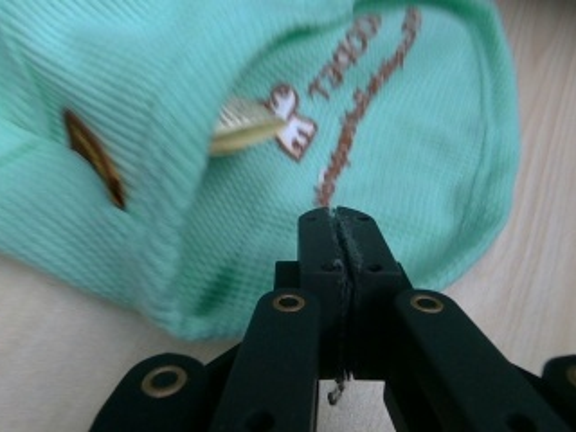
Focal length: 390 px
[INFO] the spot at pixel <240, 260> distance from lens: 0.10 meters.
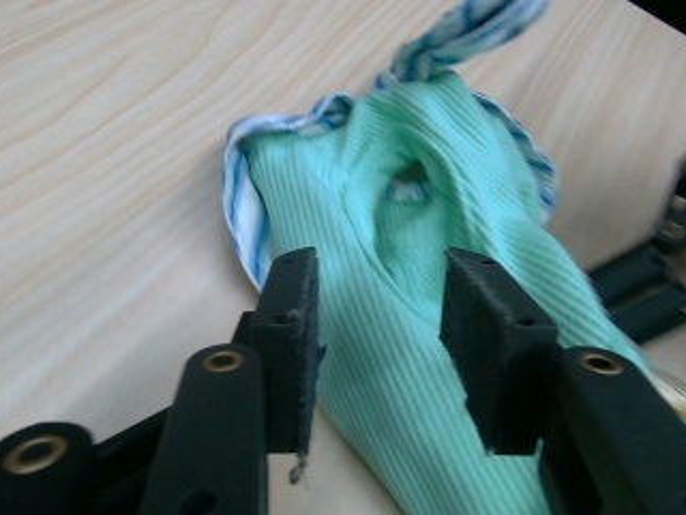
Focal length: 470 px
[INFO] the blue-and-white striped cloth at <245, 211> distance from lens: 0.16 meters.
